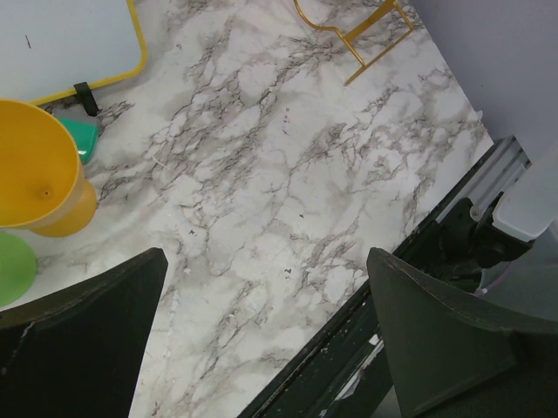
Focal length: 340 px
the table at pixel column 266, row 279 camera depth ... 0.45 metres
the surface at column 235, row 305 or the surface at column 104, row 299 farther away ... the surface at column 235, row 305
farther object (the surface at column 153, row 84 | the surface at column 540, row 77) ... the surface at column 540, row 77
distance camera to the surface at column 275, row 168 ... 0.48 metres
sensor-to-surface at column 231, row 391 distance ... 0.41 metres
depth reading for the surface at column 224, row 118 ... 0.46 metres
